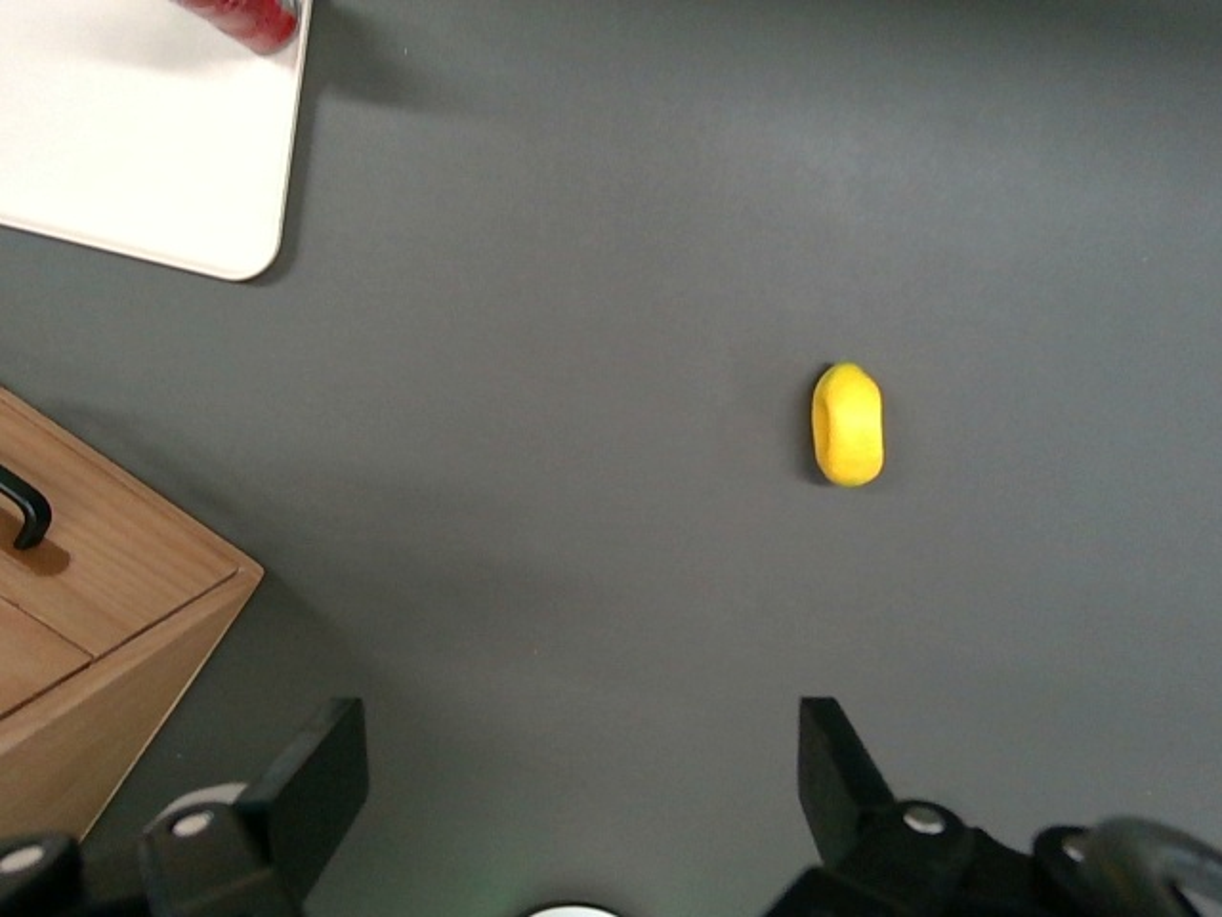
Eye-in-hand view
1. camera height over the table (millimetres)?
536 mm.
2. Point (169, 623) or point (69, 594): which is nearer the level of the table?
Point (169, 623).
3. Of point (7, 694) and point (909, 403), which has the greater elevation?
Point (7, 694).
